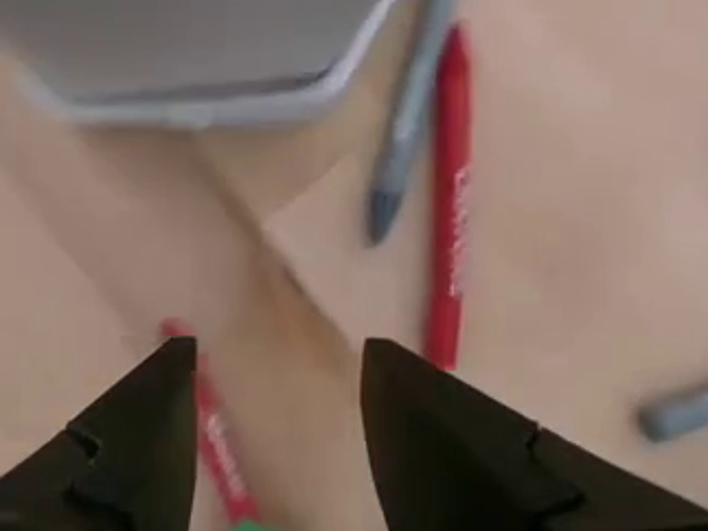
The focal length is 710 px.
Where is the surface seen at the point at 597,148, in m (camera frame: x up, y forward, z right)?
(0.030, 0.191, 0.059)

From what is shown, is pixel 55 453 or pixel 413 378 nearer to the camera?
pixel 55 453

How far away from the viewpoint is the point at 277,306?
184 mm

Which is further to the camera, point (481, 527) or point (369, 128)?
point (369, 128)

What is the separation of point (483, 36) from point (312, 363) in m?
0.10

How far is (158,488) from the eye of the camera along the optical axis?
2.70 inches

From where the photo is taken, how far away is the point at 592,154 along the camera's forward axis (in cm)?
19.1

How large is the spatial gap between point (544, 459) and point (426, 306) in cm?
11.4

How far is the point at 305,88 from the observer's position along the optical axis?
0.18 m

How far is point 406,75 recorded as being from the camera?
18.6 centimetres

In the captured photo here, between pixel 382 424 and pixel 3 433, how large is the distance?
0.418ft

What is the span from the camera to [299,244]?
0.18 metres

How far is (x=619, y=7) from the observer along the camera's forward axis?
0.19m

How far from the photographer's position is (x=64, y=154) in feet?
0.60

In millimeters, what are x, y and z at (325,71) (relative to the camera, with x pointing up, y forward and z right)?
(48, 176, -7)

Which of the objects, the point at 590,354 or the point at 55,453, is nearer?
the point at 55,453
